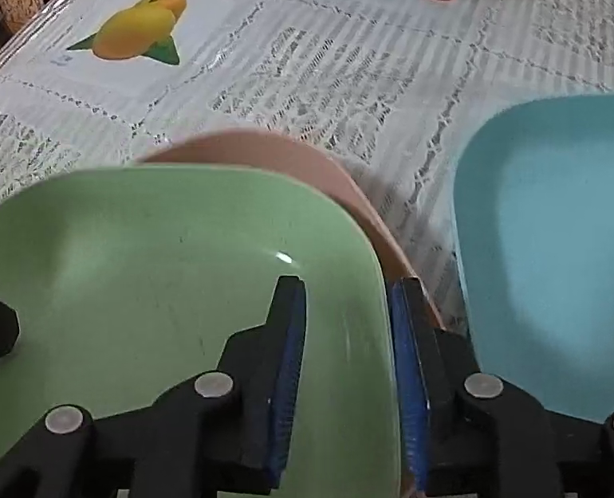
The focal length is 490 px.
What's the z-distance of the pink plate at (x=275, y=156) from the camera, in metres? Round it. 0.17 m.
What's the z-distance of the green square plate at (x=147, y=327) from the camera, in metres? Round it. 0.16 m.
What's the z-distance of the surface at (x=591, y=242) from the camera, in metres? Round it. 0.16 m.
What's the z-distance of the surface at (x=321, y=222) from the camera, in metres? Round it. 0.15 m.
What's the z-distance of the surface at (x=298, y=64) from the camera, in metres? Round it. 0.23 m.
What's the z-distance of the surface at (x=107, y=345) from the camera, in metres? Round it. 0.15 m.
